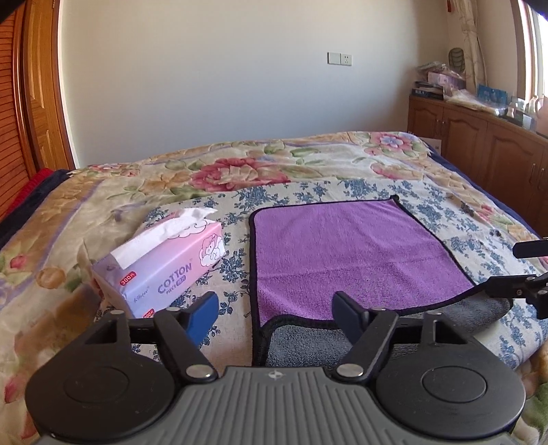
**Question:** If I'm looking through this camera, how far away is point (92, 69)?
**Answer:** 106.8 centimeters

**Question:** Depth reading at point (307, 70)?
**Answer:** 136.7 centimeters

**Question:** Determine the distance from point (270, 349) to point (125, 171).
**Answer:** 81.5 centimeters

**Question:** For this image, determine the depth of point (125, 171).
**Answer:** 74.1 centimeters

